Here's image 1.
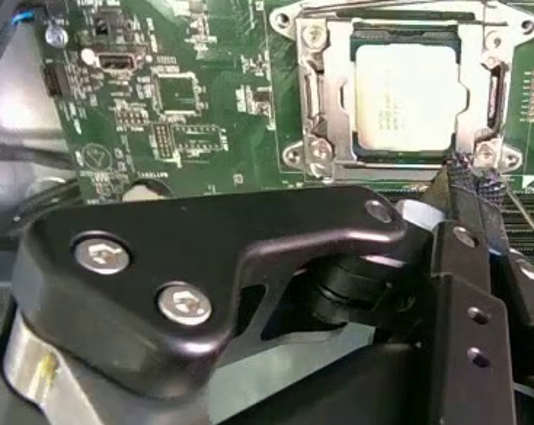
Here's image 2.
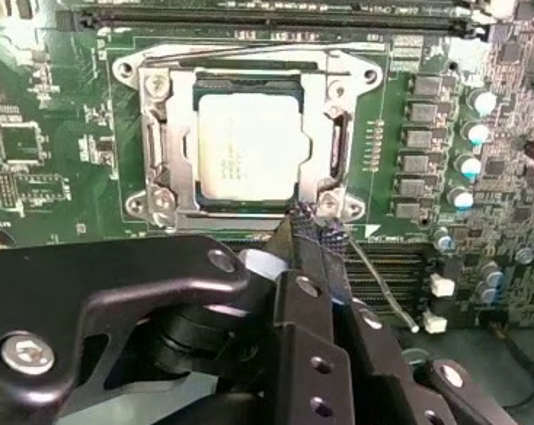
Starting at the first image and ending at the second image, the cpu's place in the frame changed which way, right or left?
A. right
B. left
B
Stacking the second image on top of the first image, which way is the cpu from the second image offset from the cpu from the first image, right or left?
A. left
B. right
A
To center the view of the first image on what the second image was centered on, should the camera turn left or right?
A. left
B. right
B
